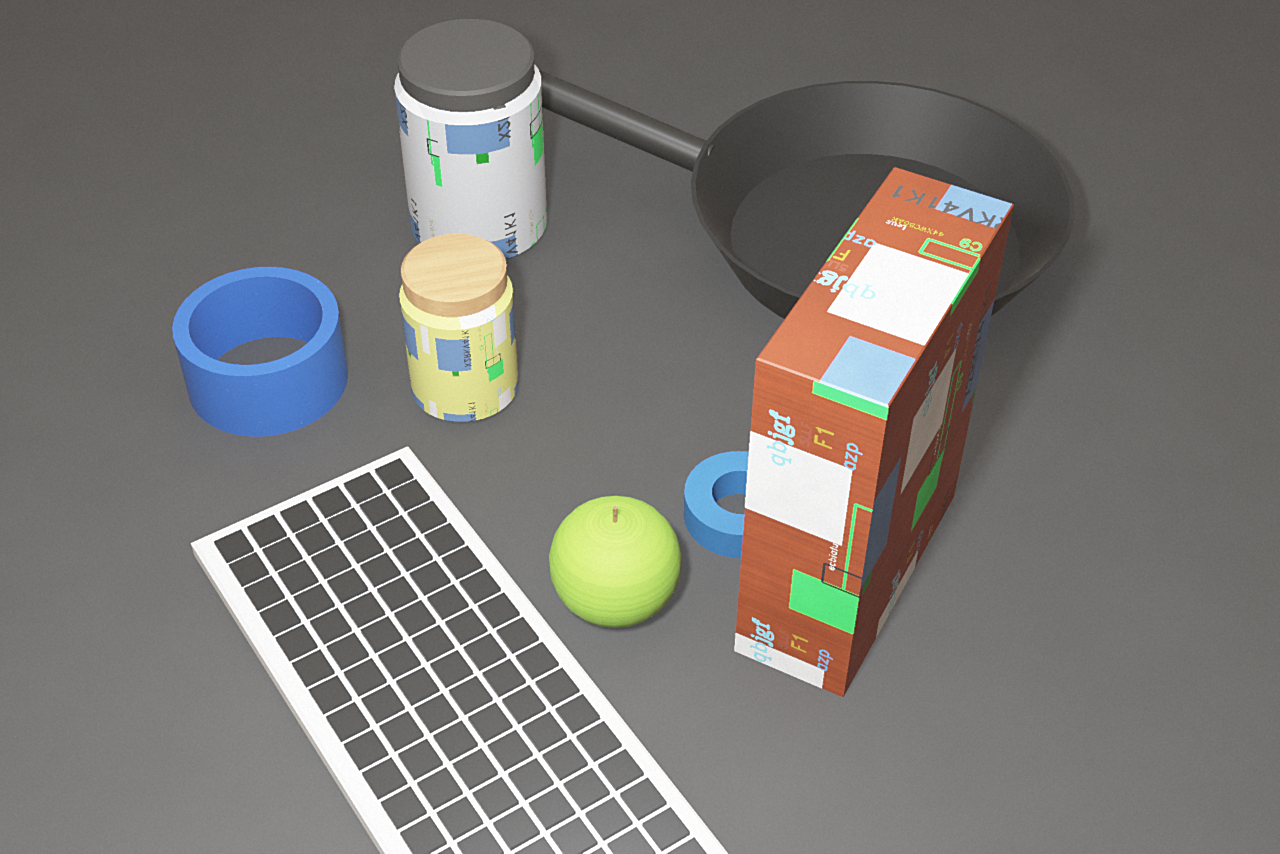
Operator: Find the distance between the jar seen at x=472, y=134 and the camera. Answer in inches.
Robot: 39.3
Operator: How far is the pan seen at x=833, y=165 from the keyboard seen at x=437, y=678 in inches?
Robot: 19.4
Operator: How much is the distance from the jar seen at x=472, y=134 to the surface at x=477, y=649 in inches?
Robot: 12.8
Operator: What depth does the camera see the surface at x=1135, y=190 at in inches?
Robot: 44.6
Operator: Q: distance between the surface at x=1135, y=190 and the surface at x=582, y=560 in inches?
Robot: 20.5
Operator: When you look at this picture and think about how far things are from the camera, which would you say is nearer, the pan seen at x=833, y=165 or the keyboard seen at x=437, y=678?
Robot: keyboard
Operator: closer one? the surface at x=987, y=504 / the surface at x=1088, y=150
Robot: surface at x=987, y=504
